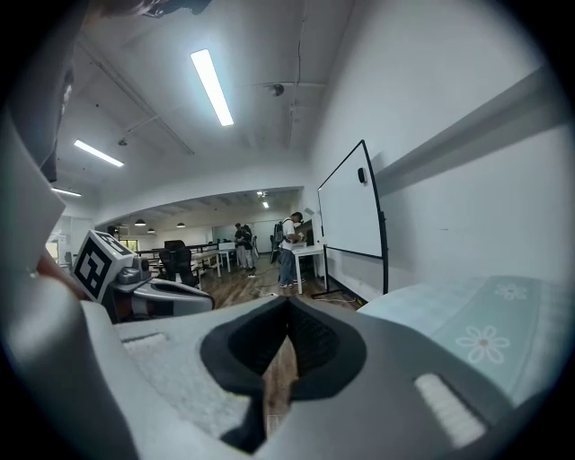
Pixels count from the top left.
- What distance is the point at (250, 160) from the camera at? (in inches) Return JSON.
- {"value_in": 115.6}
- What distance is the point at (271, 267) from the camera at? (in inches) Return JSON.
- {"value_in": 181.8}
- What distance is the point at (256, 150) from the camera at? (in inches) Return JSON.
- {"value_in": 116.3}
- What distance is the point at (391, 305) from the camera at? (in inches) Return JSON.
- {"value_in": 16.6}
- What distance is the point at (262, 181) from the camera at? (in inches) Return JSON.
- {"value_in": 115.9}
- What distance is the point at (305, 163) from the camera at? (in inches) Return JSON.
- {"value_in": 119.3}
